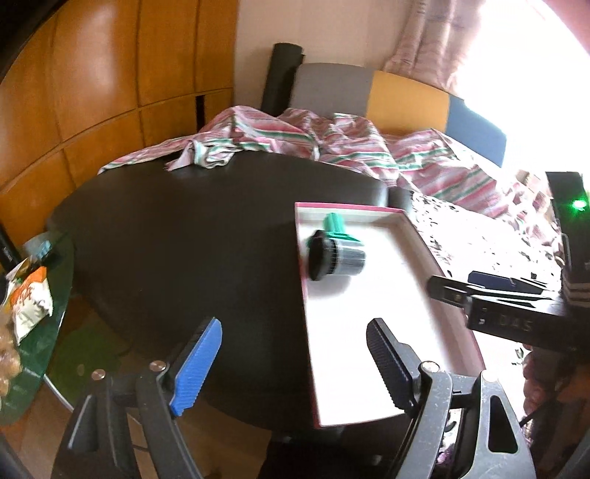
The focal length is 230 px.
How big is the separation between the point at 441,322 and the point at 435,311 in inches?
0.66

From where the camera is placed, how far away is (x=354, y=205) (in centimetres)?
34.7

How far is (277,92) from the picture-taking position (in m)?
0.952

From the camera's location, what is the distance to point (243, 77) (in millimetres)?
1099

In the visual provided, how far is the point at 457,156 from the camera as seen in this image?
1.979 feet

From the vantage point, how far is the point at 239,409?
165mm

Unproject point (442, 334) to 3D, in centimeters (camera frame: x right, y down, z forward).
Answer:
(17.9, 9.1, 21.8)

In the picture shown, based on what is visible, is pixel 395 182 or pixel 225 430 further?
pixel 395 182

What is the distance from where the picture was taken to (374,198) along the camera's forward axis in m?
0.449

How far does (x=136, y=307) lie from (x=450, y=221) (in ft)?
1.956

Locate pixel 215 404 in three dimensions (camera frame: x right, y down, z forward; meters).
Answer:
(-0.070, 0.132, 0.165)

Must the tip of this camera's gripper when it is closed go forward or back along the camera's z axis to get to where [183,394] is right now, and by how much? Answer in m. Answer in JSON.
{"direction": "back", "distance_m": 0.068}

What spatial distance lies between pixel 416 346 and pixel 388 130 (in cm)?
95.1

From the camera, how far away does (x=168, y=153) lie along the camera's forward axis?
0.575m

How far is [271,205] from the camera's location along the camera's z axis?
15.45 inches

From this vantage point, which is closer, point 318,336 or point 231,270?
point 318,336

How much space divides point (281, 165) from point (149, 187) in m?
0.327

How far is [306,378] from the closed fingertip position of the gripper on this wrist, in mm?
100

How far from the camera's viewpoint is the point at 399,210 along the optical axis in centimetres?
35.1

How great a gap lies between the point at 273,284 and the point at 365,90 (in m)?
1.008

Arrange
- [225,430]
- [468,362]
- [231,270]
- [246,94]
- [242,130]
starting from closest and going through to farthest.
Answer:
[225,430], [468,362], [231,270], [242,130], [246,94]

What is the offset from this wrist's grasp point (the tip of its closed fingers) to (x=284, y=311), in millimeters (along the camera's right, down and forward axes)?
(-10, 24, 114)

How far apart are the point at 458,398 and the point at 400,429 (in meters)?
0.153

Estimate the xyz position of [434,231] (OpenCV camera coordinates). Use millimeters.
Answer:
(273, -51, 375)

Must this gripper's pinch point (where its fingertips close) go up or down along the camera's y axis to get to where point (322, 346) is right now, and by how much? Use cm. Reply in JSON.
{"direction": "down", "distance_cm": 5.1}

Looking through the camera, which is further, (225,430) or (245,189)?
(245,189)

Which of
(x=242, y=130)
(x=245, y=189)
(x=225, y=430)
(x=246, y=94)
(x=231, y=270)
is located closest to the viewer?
(x=225, y=430)
